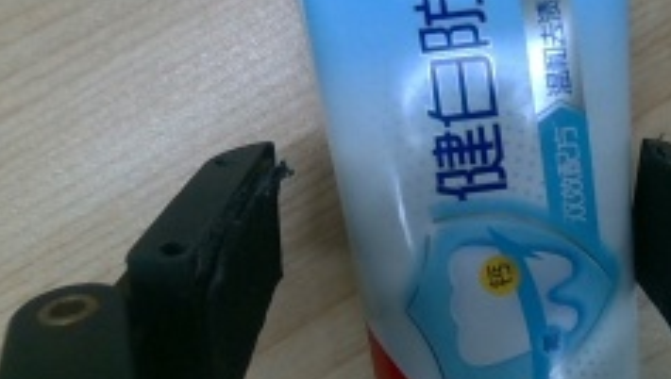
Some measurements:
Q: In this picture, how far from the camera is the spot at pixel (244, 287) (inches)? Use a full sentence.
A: The range from the camera to the spot at pixel (244, 287) is 3.2 inches.
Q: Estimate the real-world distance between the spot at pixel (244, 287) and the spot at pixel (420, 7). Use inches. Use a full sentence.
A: From the spot at pixel (244, 287) to the spot at pixel (420, 7) it is 1.8 inches.
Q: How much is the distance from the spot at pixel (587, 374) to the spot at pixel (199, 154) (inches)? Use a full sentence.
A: As the crow flies, the spot at pixel (587, 374) to the spot at pixel (199, 154) is 3.0 inches.
